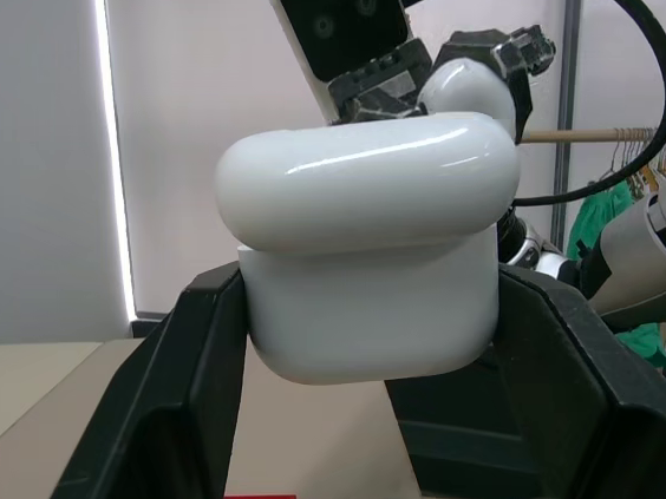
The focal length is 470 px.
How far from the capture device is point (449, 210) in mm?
76

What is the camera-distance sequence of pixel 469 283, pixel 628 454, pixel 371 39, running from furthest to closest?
1. pixel 371 39
2. pixel 469 283
3. pixel 628 454

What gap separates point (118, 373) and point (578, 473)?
0.218 feet

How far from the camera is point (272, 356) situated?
95 mm

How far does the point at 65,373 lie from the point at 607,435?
0.704 metres

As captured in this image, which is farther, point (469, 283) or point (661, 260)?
point (661, 260)

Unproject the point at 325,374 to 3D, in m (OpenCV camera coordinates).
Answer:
(-0.002, 0.025, 0.094)

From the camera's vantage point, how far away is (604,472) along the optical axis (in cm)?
6.4

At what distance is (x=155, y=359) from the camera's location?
6.6cm

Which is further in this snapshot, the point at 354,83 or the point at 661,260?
the point at 661,260

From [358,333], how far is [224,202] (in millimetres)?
36

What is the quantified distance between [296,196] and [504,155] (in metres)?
0.034

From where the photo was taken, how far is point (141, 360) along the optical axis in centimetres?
6.6

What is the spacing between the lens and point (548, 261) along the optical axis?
310 mm

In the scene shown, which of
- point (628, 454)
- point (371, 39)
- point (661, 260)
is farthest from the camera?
point (661, 260)

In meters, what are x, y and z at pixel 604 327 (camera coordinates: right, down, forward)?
(0.041, 0.012, 0.070)

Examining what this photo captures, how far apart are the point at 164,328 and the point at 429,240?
46 millimetres

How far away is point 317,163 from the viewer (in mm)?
75

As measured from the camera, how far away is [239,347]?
90mm

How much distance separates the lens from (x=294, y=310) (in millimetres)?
90

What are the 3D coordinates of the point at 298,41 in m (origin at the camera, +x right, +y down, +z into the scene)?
(-0.013, -0.078, 0.175)

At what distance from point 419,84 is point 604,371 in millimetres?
143

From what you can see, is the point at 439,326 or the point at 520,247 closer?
the point at 439,326
